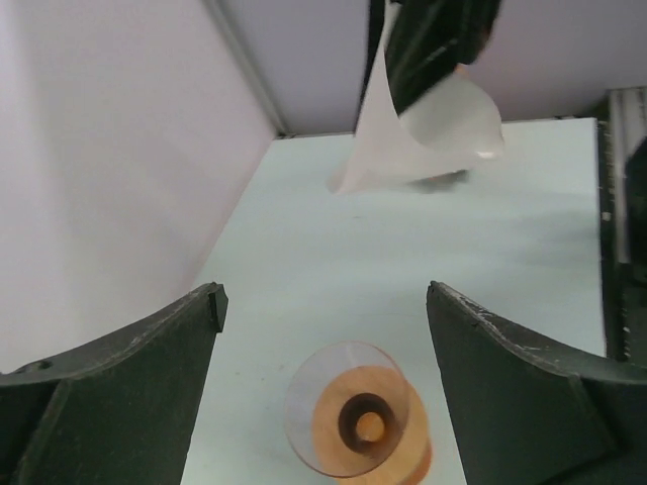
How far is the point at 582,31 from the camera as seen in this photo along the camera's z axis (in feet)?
2.16

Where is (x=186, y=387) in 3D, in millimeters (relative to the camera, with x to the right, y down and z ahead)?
(-42, 43, 118)

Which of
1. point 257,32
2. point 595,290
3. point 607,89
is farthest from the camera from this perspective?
point 257,32

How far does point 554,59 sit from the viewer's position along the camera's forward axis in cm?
70.9

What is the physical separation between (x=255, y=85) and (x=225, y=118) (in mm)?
139

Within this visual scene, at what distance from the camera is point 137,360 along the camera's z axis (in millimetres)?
88

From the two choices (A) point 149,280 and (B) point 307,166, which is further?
(B) point 307,166

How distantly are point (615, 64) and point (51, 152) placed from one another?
93.2 cm

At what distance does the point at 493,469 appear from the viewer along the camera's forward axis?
93 mm

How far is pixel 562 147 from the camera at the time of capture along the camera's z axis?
69.1 cm

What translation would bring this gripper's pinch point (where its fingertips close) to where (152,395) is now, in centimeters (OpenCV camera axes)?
(-4.1, 1.9, -5.4)

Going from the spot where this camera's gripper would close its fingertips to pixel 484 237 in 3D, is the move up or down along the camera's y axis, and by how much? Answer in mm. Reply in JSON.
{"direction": "up", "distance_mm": 30}

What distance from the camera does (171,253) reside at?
767mm

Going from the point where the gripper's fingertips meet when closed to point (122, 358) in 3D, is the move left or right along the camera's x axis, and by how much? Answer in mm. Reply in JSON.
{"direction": "left", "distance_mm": 41}

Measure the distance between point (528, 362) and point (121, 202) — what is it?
2.345ft

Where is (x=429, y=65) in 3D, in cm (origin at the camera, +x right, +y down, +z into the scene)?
(6.1, -10.8, 23.5)

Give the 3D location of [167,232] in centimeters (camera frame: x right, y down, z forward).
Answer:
(-30.6, -2.4, 75.5)

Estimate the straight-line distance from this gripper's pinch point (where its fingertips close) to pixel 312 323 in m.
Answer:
0.51

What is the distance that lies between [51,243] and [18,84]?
219mm

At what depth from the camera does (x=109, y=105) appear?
25.32 inches

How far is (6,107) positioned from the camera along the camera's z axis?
52.0 cm

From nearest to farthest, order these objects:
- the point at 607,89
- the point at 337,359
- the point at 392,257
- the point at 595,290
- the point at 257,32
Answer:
1. the point at 337,359
2. the point at 595,290
3. the point at 392,257
4. the point at 607,89
5. the point at 257,32

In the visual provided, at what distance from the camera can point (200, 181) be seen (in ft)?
2.71

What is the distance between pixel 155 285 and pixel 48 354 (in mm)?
204

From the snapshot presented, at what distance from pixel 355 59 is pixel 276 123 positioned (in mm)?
296

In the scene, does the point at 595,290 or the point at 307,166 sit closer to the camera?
the point at 595,290

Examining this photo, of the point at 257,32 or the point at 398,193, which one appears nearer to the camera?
the point at 398,193
